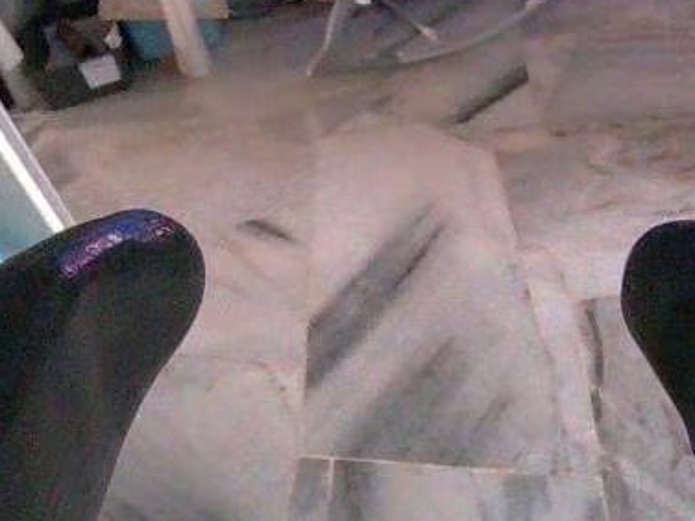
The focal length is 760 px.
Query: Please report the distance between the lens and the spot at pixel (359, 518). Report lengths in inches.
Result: approx. 34.6 inches
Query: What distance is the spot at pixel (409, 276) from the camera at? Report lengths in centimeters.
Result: approx. 111.0 centimeters
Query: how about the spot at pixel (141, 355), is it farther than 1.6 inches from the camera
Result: yes
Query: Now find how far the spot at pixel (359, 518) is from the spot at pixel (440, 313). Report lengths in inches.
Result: approx. 11.9 inches
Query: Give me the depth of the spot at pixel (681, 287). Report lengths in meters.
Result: approx. 0.094 meters
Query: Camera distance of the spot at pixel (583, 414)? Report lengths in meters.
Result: approx. 0.911 meters
